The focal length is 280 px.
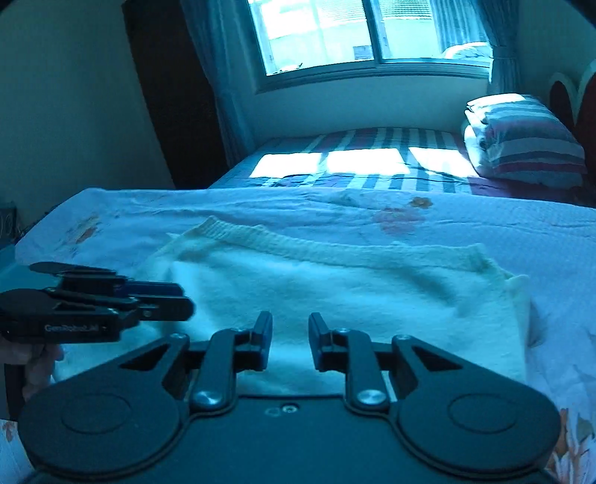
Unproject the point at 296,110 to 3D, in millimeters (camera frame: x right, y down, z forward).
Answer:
(27, -1007, 1768)

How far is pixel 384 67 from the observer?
1.385m

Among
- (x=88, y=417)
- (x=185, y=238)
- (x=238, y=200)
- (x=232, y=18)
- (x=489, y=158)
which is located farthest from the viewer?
(x=232, y=18)

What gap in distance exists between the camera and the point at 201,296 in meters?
0.270

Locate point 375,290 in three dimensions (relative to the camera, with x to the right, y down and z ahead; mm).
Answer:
(71, 31, 229)

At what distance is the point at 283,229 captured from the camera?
0.340 meters

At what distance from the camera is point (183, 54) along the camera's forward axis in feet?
5.583

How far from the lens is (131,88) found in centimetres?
198.8

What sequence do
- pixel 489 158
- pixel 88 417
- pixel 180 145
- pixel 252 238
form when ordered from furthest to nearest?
1. pixel 180 145
2. pixel 489 158
3. pixel 252 238
4. pixel 88 417

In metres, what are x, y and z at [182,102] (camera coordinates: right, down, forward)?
(-0.946, -1.312, 2.011)

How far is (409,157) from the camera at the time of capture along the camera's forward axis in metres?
1.183

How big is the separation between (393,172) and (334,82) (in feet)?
3.042

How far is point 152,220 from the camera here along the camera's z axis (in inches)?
18.10

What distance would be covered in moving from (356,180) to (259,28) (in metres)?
1.495

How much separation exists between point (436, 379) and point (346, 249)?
0.224 m

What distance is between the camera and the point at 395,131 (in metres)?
1.513

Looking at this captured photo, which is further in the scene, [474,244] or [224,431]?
[474,244]

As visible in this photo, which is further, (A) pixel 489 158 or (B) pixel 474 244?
(A) pixel 489 158

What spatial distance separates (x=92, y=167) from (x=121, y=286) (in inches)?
96.58

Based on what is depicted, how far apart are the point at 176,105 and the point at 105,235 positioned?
7.001 ft

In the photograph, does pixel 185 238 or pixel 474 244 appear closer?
pixel 474 244

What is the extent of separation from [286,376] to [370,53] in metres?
1.951

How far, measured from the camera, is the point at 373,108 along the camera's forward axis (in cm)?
156.8
